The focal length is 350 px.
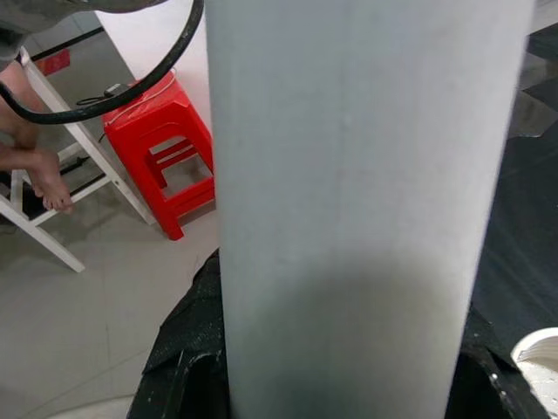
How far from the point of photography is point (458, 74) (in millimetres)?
48

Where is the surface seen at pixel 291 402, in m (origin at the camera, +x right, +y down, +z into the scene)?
(0.003, 0.033, 0.057)

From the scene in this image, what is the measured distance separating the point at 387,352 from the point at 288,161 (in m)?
0.03

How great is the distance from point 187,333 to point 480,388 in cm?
5.1

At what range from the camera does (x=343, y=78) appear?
4.8 centimetres

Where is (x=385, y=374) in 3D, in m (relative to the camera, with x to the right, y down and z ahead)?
(0.017, 0.027, 0.054)

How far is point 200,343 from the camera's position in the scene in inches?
2.38

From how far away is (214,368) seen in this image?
59mm

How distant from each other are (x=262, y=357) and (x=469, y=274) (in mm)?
37

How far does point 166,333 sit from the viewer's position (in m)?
0.07

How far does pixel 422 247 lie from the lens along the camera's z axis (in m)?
0.05

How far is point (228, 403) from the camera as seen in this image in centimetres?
6.2

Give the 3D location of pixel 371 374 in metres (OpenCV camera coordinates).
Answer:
(0.015, 0.027, 0.053)

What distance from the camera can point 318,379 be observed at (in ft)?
0.18

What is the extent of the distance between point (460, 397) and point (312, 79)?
6.0cm

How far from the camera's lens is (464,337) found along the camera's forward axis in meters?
0.06

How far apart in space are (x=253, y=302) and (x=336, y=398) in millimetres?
20

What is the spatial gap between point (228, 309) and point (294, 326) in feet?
0.04
